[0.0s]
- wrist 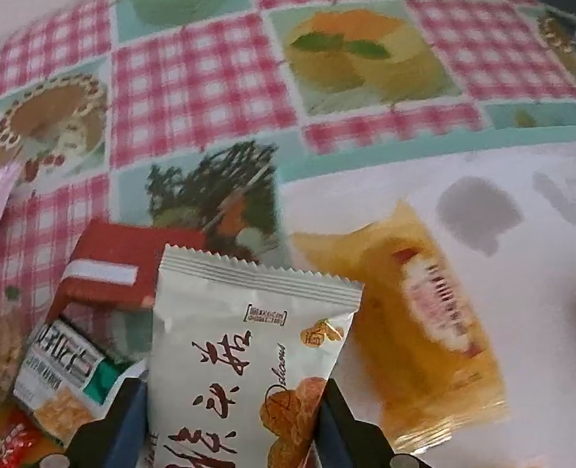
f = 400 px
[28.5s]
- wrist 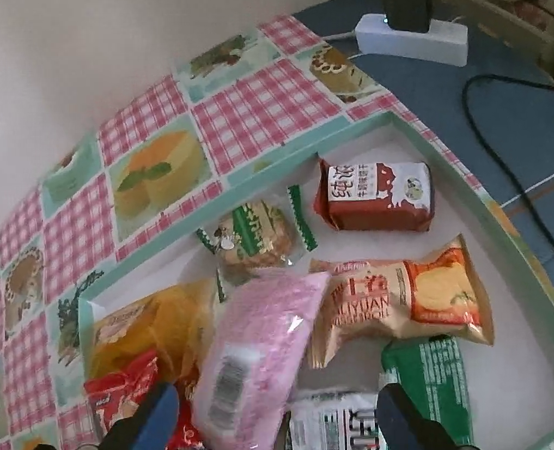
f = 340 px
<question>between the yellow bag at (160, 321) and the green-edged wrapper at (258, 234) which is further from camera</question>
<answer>The green-edged wrapper.</answer>
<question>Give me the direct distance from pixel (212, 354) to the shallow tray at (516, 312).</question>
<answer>168 millimeters.</answer>
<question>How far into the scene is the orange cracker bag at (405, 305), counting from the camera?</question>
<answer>143 millimeters.</answer>
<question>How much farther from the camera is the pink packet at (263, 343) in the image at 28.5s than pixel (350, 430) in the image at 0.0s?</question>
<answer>47 millimeters.</answer>
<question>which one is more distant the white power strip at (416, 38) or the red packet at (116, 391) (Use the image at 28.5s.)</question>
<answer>The white power strip.</answer>
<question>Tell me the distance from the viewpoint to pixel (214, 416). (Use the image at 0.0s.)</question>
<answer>99 millimeters.</answer>
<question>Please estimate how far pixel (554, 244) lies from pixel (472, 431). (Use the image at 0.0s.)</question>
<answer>114 millimeters.</answer>
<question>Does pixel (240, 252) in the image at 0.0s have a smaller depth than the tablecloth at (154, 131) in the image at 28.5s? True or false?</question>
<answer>True.</answer>
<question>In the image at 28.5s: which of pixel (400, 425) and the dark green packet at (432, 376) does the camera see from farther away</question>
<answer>The dark green packet at (432, 376).</answer>
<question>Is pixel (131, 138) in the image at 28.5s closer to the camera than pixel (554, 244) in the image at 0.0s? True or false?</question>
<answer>False.</answer>
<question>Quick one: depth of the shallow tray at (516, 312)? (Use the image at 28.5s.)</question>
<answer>151 millimeters.</answer>
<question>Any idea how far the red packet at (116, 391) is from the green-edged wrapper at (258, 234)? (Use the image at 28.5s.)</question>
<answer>133 millimeters.</answer>
